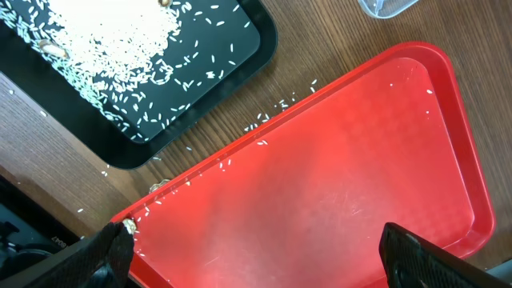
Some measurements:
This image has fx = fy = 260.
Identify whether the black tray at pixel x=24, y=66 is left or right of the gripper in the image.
Left for the black tray at pixel x=24, y=66.
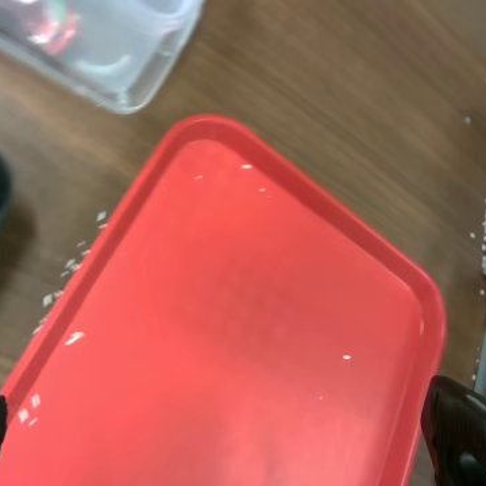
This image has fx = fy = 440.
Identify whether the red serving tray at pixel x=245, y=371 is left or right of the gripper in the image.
Right for the red serving tray.
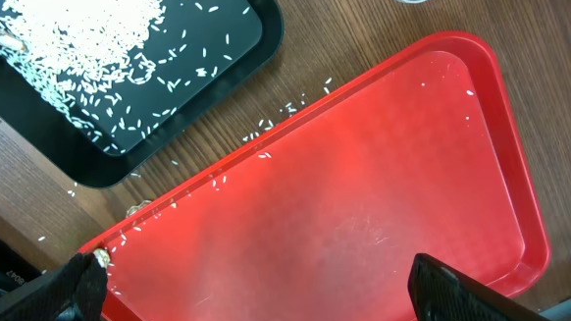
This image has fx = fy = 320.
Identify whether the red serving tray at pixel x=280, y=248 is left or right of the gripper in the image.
Right for the red serving tray.
